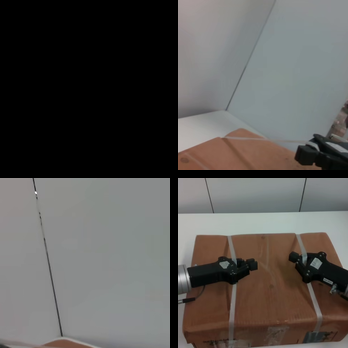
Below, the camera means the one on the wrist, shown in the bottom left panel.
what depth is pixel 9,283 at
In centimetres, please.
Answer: approx. 89.1 centimetres
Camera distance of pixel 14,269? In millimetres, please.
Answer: approx. 898 millimetres
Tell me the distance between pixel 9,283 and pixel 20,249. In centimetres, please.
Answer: approx. 9.4 centimetres
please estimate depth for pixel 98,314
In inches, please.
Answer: approx. 34.2 inches
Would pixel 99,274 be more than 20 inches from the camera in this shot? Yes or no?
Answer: yes
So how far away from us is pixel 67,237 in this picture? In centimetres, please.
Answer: approx. 87.9 centimetres
